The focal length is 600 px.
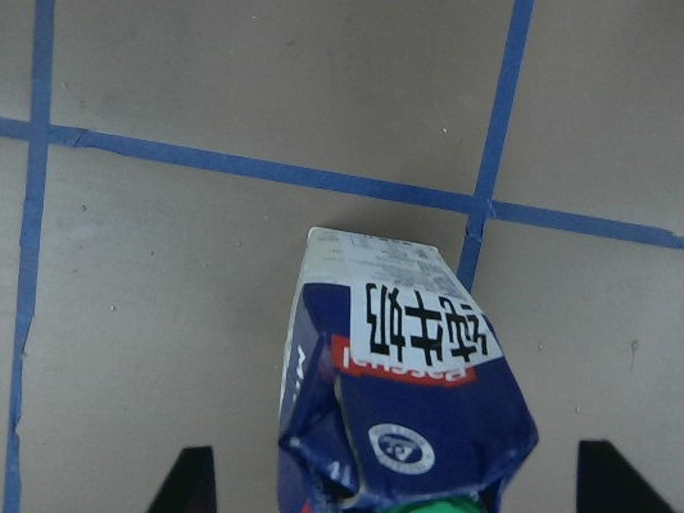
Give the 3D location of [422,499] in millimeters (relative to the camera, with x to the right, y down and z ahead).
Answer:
(19, 58, 143)

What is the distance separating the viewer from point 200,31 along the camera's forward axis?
30.2 centimetres

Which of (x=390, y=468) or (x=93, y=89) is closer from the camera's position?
(x=390, y=468)

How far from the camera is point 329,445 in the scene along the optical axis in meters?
0.147

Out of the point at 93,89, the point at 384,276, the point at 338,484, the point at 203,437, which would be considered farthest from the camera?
the point at 203,437

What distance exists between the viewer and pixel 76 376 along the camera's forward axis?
0.345 meters

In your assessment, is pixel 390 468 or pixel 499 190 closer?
pixel 390 468

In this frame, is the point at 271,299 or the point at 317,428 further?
the point at 271,299

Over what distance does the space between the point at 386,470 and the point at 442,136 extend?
8.26 inches

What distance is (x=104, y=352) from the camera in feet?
1.122

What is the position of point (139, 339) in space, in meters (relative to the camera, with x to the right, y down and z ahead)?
(-0.115, 0.047, 0.340)

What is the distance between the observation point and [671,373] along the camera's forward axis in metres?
0.348

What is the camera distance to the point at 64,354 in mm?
342

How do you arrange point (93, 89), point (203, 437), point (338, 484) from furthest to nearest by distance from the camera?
point (203, 437) → point (93, 89) → point (338, 484)

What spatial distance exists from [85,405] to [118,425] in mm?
22

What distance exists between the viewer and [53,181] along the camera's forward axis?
12.56 inches

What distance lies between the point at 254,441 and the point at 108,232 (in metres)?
0.147

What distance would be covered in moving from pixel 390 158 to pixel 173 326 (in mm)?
153

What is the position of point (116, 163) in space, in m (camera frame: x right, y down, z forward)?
(-0.120, -0.050, 0.317)

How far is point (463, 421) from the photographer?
16.6 cm

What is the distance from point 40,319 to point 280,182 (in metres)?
0.156

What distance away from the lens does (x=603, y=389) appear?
0.350 meters

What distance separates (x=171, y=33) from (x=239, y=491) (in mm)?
264
